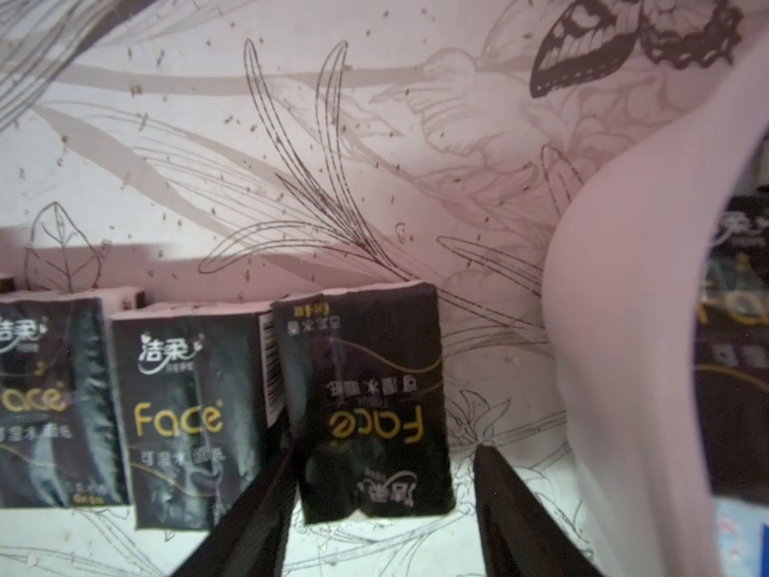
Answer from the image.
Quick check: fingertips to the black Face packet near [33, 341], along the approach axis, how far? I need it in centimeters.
1.4 cm.
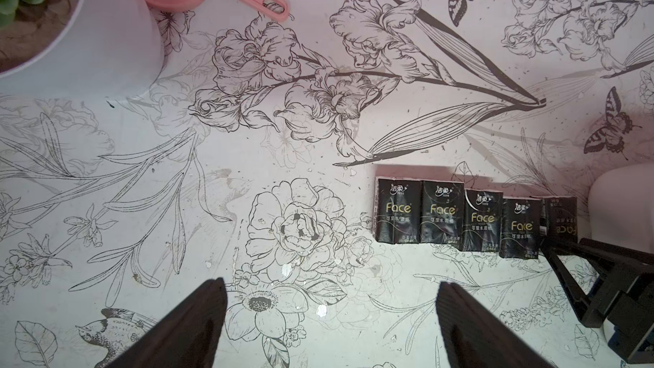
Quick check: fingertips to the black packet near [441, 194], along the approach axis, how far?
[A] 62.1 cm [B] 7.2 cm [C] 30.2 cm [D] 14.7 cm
D
